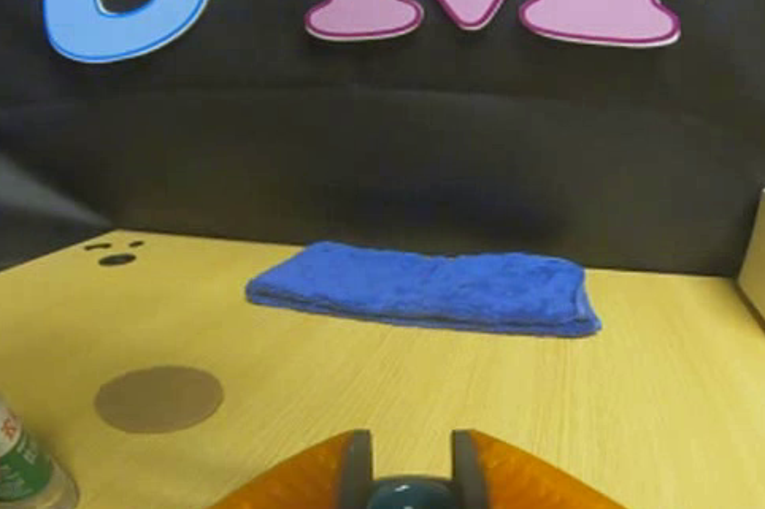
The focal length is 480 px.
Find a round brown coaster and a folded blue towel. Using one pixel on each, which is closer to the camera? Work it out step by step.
Round brown coaster: pixel (159, 398), depth ≈ 31.3 cm
Folded blue towel: pixel (421, 287), depth ≈ 47.7 cm
Compare the depths: 31.3 < 47.7
Closer: round brown coaster
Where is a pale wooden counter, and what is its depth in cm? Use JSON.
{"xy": [738, 430], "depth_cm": 26.4}
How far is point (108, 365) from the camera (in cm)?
34.9
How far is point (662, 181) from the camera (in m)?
0.46
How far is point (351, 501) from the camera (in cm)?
9.8
